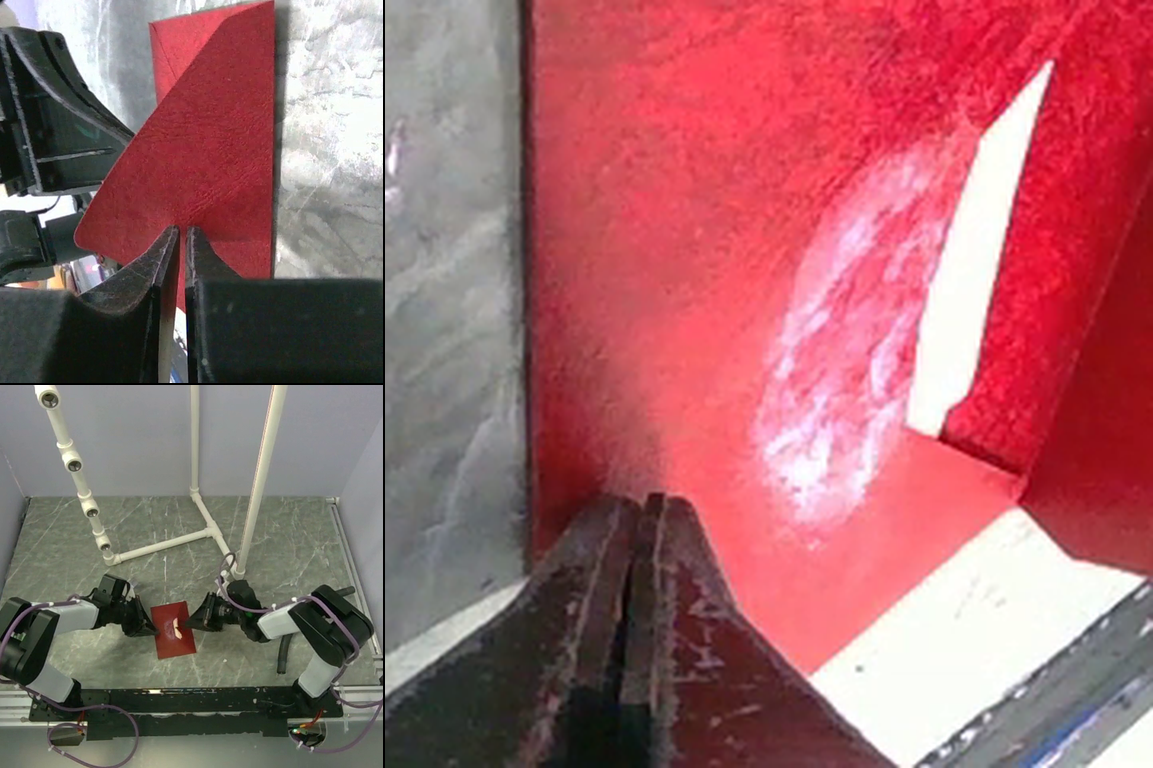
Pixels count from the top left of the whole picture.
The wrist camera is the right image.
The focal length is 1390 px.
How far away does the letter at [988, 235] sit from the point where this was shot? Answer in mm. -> 171 mm
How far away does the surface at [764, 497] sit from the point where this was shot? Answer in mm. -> 173 mm
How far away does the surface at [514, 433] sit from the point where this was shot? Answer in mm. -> 130 mm
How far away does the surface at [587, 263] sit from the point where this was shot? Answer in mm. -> 119 mm
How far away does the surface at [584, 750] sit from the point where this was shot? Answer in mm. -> 83 mm
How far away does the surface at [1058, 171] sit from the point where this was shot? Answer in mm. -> 175 mm
